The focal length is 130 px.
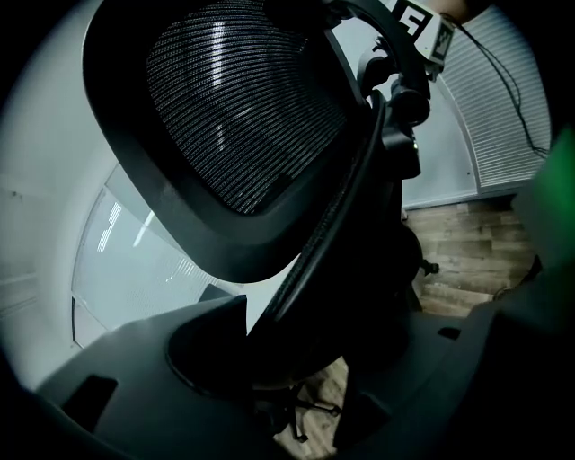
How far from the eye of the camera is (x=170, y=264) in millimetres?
882

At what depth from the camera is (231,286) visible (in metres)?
1.052

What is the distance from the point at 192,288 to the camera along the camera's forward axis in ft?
3.066

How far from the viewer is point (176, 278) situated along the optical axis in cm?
89.3

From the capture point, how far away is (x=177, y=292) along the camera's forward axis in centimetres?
88.5

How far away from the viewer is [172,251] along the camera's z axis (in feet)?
2.942

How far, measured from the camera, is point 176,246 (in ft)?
2.979

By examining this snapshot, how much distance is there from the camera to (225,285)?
40.81 inches
